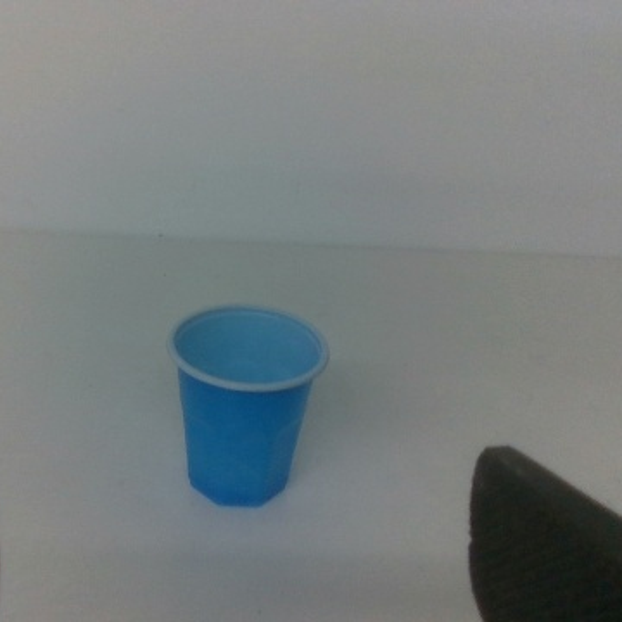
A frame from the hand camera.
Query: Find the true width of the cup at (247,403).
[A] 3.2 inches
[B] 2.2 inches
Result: B
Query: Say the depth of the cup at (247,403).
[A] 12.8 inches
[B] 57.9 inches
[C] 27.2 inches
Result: A
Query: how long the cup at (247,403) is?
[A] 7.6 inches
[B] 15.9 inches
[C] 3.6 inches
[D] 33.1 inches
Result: C
